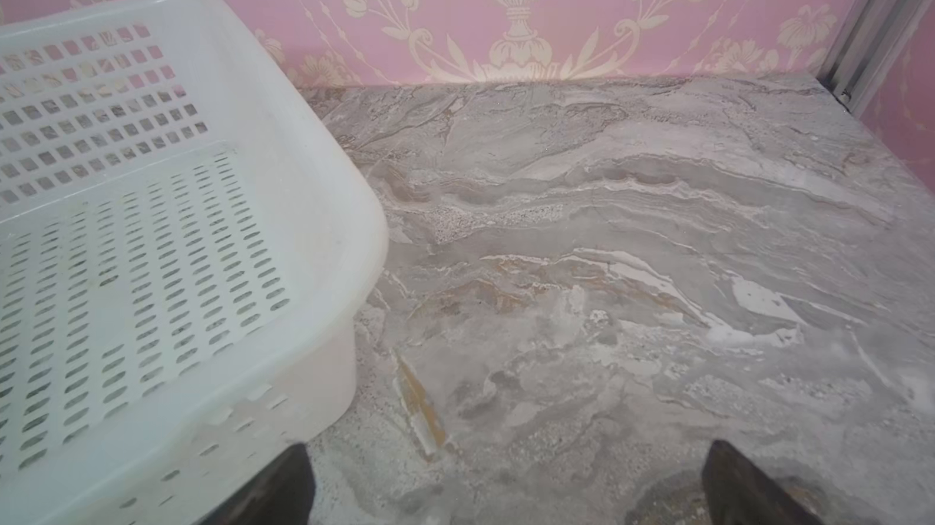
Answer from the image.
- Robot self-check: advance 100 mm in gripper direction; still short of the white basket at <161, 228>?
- yes
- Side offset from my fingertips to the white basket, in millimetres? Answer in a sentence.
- The off-center distance of the white basket from the gripper centerline is 233 mm to the left.
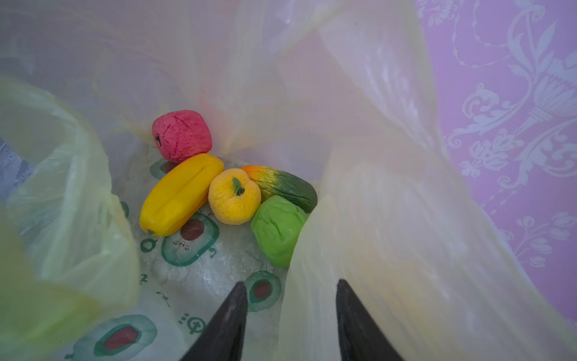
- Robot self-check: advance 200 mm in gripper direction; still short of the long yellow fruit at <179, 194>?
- no
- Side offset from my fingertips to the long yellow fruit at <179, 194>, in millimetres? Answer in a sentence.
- The off-center distance of the long yellow fruit at <179, 194> from the gripper centerline is 125 mm to the left.
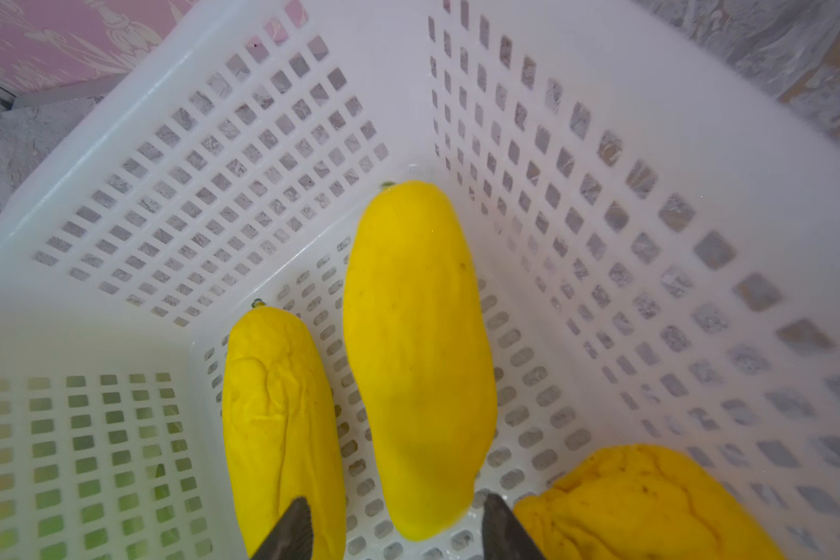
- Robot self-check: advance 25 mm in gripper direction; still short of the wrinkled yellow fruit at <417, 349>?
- yes
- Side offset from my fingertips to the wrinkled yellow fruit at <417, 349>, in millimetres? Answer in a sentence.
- The off-center distance of the wrinkled yellow fruit at <417, 349> from the gripper centerline is 9 mm to the right.
